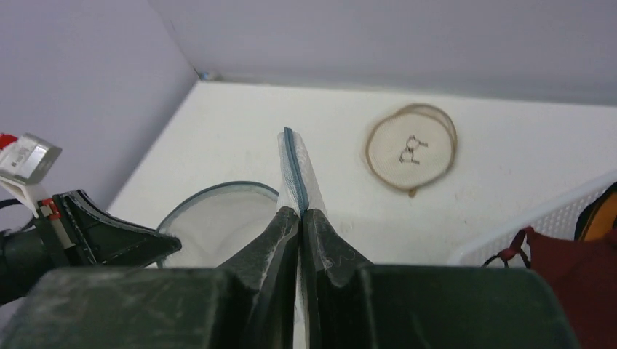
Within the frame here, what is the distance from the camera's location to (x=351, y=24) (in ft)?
2.144

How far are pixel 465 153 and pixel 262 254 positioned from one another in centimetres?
59.9

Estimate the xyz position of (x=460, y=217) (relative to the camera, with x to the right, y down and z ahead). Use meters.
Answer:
(0.261, 0.074, 0.532)

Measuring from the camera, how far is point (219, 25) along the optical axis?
797mm

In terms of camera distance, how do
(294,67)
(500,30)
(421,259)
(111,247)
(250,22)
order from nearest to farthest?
1. (111,247)
2. (421,259)
3. (500,30)
4. (250,22)
5. (294,67)

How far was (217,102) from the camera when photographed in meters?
0.887

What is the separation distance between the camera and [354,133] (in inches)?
27.28

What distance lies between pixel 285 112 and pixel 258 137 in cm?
9.4

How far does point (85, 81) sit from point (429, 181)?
0.783m

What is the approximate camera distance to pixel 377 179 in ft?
2.016

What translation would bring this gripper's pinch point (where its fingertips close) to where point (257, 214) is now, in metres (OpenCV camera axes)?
(-0.053, 0.029, 0.218)

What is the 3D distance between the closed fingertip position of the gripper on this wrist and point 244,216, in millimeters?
232

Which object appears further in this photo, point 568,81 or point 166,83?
point 166,83

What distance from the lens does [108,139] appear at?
79.1 centimetres

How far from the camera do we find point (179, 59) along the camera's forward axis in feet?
3.084

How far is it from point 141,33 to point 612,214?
39.97 inches

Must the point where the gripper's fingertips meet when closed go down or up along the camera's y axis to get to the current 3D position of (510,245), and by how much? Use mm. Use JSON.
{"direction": "down", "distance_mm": 76}

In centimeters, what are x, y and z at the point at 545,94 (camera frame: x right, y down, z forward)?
(47.3, -15.7, 61.7)

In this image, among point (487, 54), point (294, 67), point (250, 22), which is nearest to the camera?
point (487, 54)

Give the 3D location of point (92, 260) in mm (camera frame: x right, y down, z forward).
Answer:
(-204, 83, 298)

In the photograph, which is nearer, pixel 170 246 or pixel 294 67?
pixel 170 246

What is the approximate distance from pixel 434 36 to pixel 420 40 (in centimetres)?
2.7

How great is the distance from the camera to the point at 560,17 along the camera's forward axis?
1.647 ft

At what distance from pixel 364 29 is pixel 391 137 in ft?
0.774

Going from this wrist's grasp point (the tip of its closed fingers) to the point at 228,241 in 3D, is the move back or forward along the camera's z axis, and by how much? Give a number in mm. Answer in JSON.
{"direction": "forward", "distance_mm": 229}

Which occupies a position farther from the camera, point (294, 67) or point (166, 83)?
point (166, 83)

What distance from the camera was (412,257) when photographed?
20.44 inches
